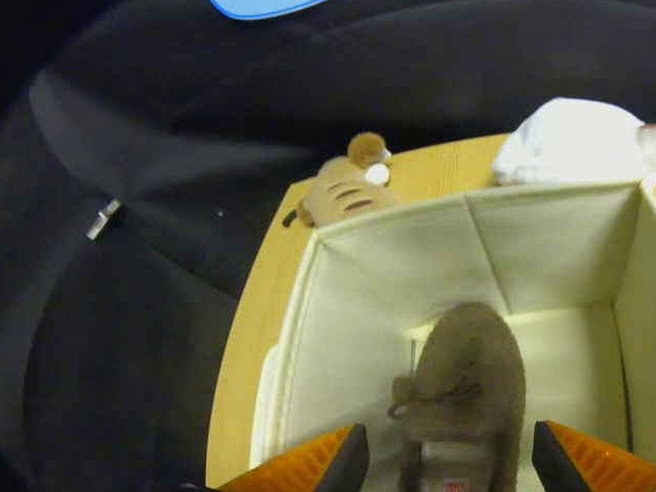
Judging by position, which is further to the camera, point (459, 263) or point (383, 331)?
point (383, 331)

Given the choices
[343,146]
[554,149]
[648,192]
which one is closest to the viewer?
[648,192]

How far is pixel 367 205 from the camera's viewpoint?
405mm

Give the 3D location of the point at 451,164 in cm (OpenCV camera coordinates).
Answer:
(16.5, -13.9, 45.2)

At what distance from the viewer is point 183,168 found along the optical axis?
2.382ft

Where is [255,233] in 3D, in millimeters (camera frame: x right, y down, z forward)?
(-192, -41, 881)

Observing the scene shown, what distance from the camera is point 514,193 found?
0.15 m

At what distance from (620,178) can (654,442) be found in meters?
0.17

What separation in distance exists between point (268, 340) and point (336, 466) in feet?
1.19

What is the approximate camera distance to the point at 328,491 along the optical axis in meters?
0.08

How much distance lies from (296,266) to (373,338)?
0.967 ft

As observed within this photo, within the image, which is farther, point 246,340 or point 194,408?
point 194,408

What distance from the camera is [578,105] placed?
0.713ft

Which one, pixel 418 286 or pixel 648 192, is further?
pixel 418 286

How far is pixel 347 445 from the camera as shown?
116 millimetres

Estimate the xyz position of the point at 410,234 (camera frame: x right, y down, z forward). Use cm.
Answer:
(4.8, -0.8, 19.6)

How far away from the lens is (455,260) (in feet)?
0.67

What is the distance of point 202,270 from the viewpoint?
2.780ft

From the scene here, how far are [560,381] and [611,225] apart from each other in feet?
0.50

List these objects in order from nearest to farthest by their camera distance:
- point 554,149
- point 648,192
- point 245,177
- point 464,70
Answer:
1. point 648,192
2. point 554,149
3. point 464,70
4. point 245,177

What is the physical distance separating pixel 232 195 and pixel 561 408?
78.6 centimetres

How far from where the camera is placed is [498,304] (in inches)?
9.44

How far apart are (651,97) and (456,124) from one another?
35.3 centimetres
